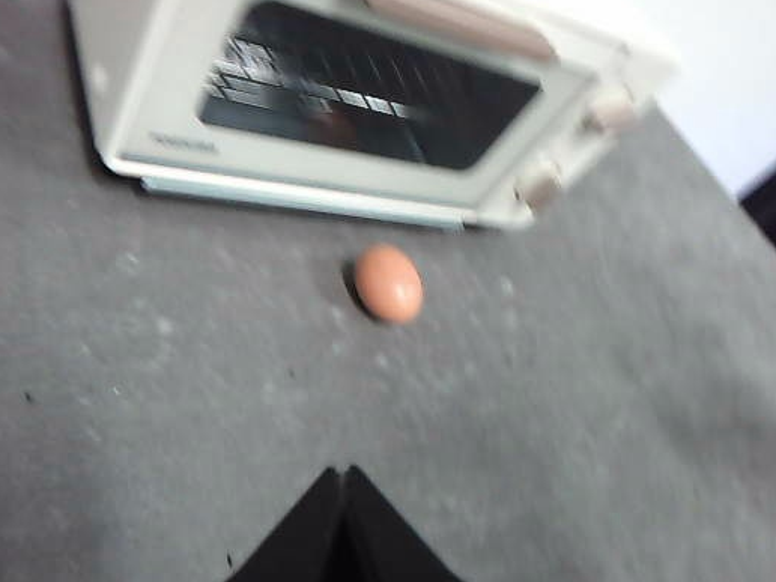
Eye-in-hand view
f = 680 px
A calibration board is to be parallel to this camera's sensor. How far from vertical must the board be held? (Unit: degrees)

roughly 38°

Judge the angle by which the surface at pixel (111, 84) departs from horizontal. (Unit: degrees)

roughly 89°

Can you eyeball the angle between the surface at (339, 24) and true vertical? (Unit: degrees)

roughly 8°

